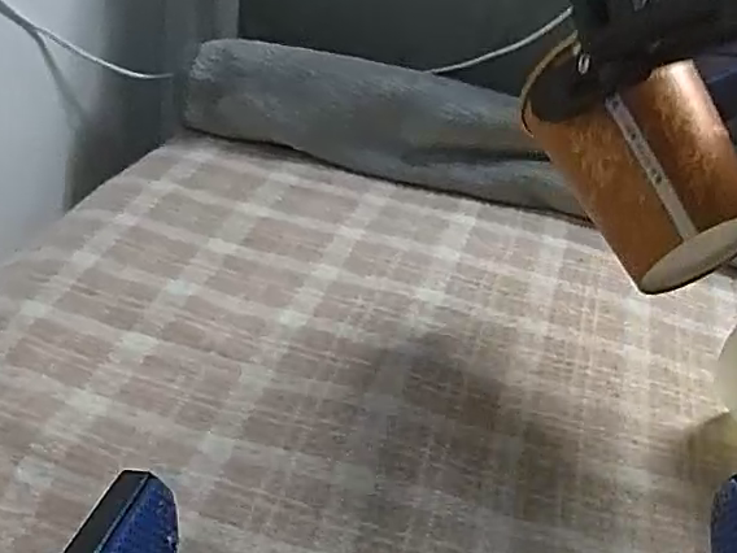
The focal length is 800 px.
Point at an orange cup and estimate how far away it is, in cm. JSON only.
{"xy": [650, 161], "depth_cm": 26.9}
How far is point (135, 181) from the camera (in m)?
0.396
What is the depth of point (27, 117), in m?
0.383
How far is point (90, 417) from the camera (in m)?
0.257
